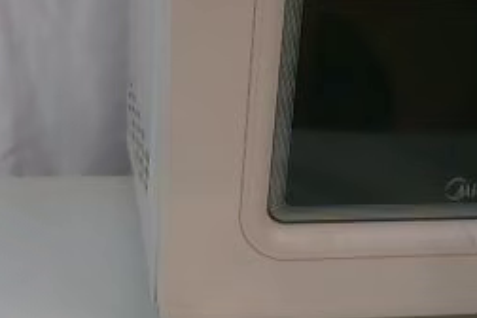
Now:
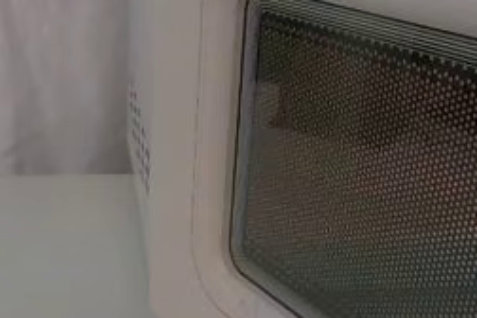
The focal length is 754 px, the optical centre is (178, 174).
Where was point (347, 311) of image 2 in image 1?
moved
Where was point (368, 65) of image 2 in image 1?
moved
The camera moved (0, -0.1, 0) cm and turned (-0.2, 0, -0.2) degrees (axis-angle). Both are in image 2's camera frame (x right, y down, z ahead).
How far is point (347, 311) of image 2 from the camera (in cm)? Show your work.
In image 1: it moved, so can't triangulate
Depth: about 25.7 cm
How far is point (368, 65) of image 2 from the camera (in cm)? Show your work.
In image 1: it moved, so can't triangulate
Depth: about 23.5 cm
